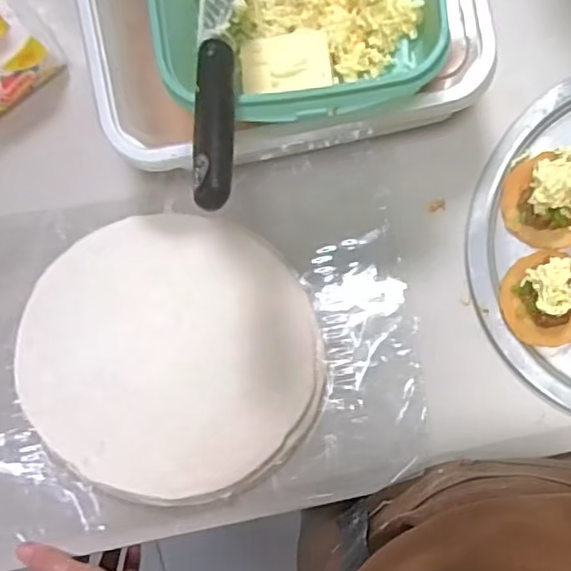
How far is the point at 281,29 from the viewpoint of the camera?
49.9 cm

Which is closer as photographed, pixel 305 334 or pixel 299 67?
pixel 299 67

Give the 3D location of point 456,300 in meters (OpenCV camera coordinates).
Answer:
(0.152, 0.014, 0.521)

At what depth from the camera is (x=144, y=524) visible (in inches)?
21.55

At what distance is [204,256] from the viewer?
1.856 ft

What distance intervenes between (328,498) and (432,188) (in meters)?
0.292

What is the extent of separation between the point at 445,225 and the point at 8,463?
449 mm

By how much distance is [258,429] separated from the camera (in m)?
0.516

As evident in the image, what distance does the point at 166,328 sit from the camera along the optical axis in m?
0.553

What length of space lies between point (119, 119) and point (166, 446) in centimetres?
26.5

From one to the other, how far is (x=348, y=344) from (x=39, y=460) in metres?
0.297

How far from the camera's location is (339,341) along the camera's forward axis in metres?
0.530

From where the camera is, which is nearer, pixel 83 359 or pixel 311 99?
pixel 311 99

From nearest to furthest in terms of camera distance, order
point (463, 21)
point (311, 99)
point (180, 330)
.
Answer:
point (311, 99), point (463, 21), point (180, 330)

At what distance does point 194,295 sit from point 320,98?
21.0 centimetres

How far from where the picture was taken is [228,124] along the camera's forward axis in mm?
390

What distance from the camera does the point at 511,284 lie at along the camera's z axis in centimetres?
49.9

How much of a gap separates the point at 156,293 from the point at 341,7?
0.273m

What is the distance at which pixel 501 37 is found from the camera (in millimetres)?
548

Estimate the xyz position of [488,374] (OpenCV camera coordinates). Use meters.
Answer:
(0.177, 0.077, 0.498)

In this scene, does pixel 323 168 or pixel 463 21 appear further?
pixel 323 168

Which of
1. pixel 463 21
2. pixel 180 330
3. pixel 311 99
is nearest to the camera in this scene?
pixel 311 99

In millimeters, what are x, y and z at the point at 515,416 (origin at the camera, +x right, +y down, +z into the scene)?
(198, 113, 485)
